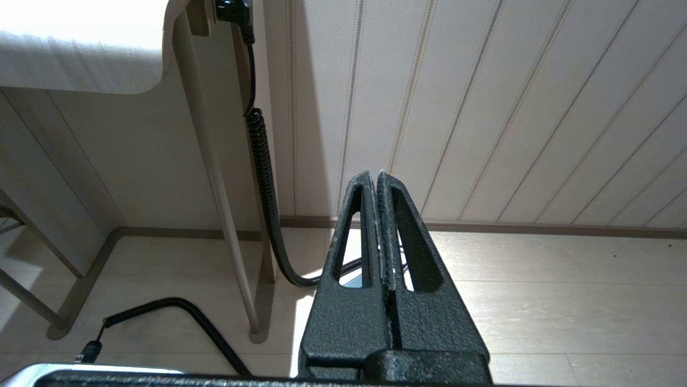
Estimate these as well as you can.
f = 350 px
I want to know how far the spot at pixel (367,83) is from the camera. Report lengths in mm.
721 millimetres

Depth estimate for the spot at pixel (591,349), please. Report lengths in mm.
897 millimetres

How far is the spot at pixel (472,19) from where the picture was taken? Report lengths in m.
0.626 metres

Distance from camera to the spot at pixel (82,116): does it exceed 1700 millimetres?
no

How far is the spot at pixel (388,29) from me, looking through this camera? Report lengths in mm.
635 millimetres

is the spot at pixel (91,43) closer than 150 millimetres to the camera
no

